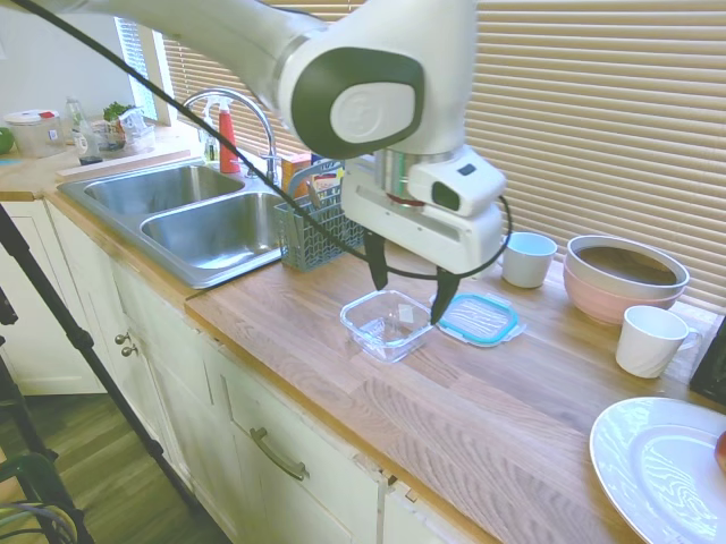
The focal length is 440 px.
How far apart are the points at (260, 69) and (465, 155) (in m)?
0.202
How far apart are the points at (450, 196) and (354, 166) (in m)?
0.141
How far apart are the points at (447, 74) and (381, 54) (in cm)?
6.6
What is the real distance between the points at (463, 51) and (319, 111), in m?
0.132
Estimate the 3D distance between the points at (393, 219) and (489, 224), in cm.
11.2
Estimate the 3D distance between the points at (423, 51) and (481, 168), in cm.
12.3
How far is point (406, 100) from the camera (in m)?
0.341
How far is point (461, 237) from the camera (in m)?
0.429
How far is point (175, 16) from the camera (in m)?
0.343
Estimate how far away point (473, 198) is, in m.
0.389
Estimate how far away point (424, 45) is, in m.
0.340
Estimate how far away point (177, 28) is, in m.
0.350
